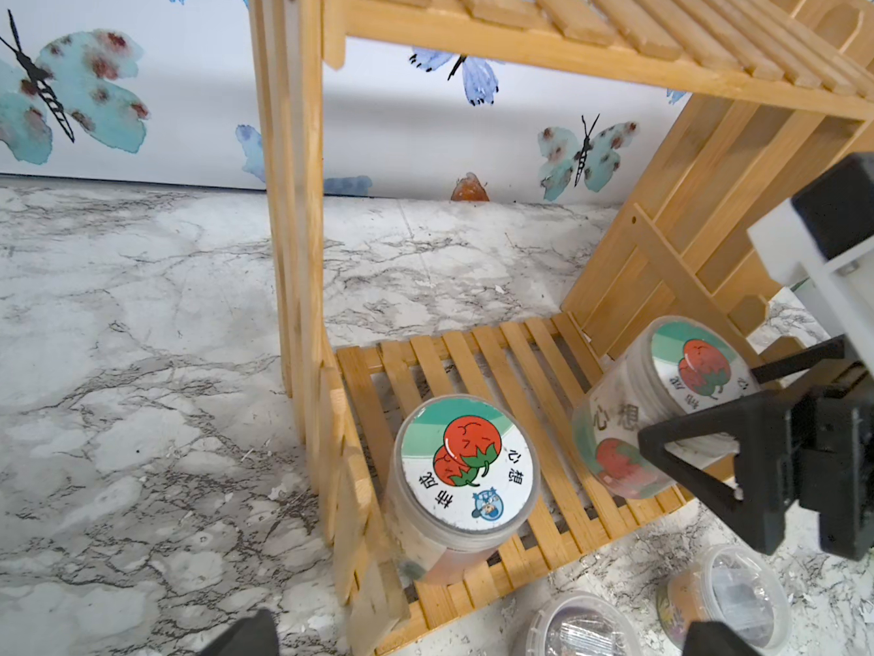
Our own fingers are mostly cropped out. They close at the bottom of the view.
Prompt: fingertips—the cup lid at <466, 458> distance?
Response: around 5.7 inches

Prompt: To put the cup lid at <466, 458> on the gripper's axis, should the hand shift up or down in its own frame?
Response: down

